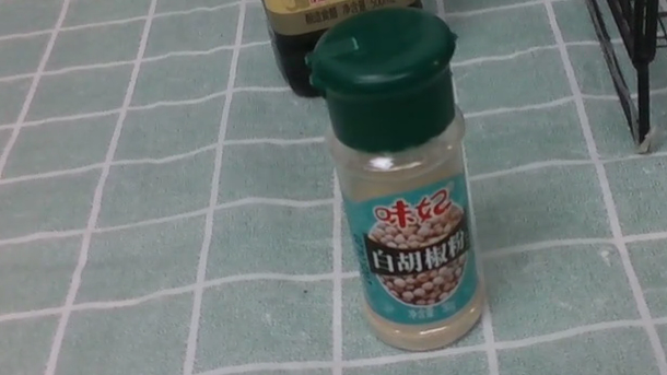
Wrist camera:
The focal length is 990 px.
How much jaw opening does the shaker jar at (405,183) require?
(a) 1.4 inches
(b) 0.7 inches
(a)

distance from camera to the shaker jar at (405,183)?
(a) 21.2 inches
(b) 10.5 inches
(b)

